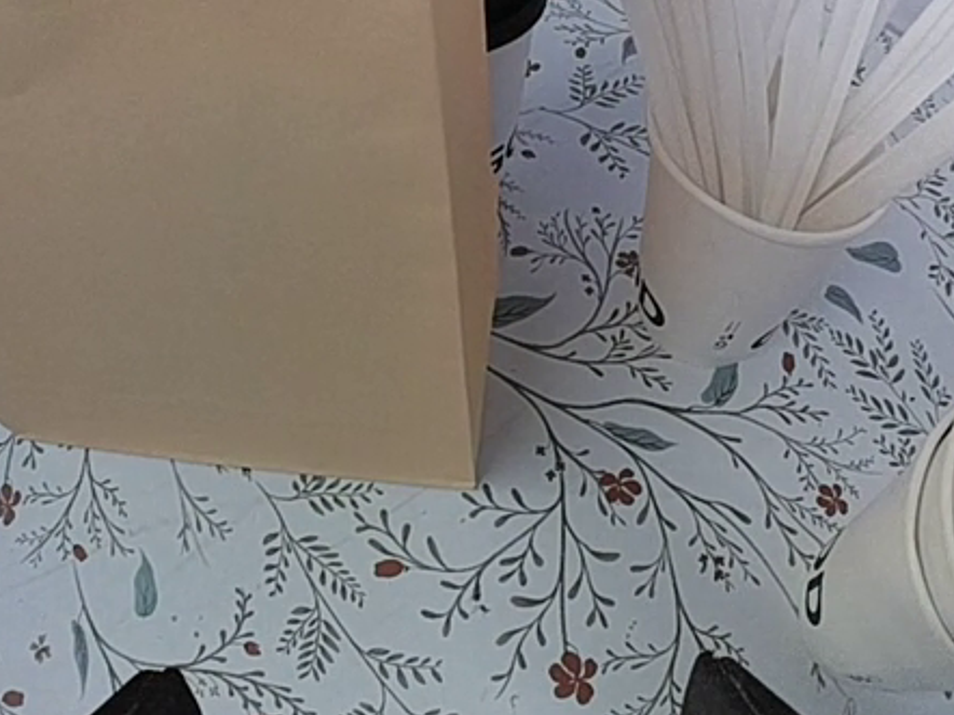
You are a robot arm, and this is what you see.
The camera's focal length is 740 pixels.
Pulled directly away from the camera, would the white cup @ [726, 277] lead the way ahead of the brown cardboard cup carrier? Format: JSON
=> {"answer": "yes"}
If the gripper sweeps from the far left of the camera view to the far right, does it pass the brown cardboard cup carrier before or after passing its current position? Format: JSON
=> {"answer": "before"}
Suppose the photo is turned upside down. Does the brown cardboard cup carrier end up nearer the bottom than the white cup? Format: JSON
=> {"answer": "yes"}
Zoomed in at the bottom of this image and scrolling up, which of the brown cardboard cup carrier or the white cup comes into view first? Format: JSON
=> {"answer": "the white cup"}
If the white cup switched sides relative to the gripper, would it end up on the camera's left? Format: JSON
=> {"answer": "yes"}
After rotating the picture a whole turn, is the white cup on the right or left of the brown cardboard cup carrier? Format: JSON
=> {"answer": "right"}
